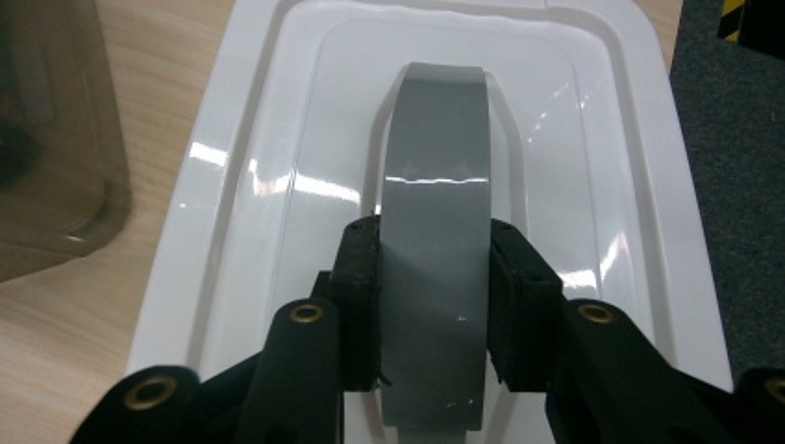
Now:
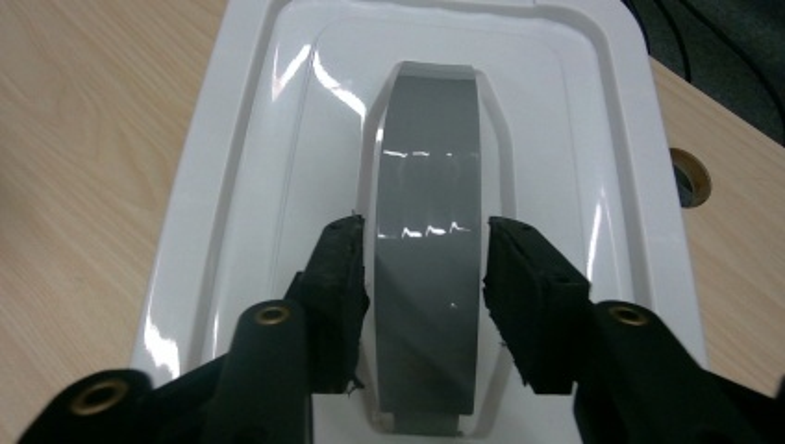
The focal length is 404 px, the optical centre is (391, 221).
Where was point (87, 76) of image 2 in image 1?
out of view
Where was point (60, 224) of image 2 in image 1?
out of view
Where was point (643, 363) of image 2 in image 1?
on the gripper
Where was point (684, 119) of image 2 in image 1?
out of view
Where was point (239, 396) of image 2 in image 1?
on the gripper
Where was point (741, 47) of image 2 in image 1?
out of view
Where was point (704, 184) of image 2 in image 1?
out of view
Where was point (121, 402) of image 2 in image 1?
on the gripper
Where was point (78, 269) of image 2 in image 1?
out of view
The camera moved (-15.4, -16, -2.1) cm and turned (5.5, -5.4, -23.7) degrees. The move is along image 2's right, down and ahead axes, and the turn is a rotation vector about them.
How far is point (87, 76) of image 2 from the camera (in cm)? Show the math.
Match in image 1: out of view, so can't triangulate
Depth by eye ≈ 28.9 cm
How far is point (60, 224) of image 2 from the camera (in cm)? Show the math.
Match in image 1: out of view, so can't triangulate
Depth by eye ≈ 25.5 cm
